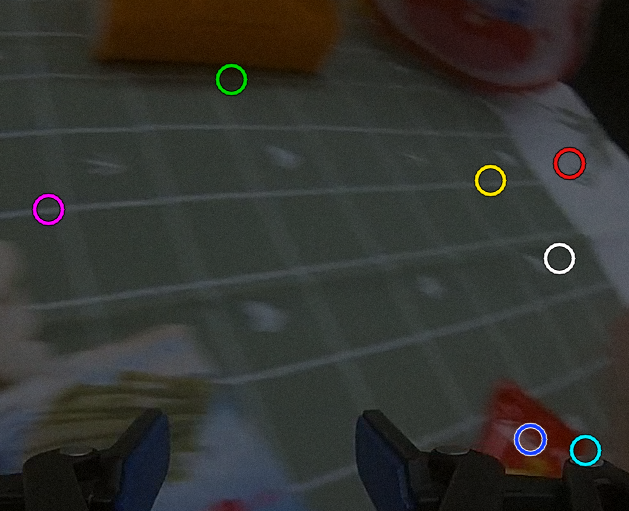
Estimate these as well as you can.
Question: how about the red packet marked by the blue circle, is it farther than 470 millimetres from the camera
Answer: nope

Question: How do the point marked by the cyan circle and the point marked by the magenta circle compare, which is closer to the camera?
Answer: the point marked by the magenta circle

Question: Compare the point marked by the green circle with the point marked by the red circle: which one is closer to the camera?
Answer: the point marked by the green circle

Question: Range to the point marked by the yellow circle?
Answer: 413 millimetres

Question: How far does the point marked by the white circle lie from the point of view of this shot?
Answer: 393 millimetres

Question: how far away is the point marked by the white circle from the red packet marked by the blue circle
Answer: 160 millimetres

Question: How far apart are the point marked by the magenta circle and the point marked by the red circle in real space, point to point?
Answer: 418 millimetres

